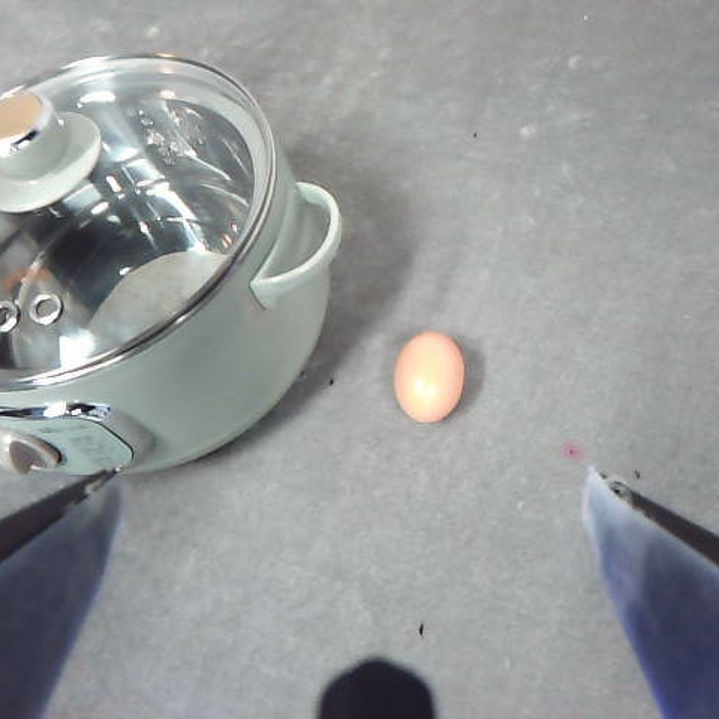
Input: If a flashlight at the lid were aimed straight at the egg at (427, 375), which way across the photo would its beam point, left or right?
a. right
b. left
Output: a
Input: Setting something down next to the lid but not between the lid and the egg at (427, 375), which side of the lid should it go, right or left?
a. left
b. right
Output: a
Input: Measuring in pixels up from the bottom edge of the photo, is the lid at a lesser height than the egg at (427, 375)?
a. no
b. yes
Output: a
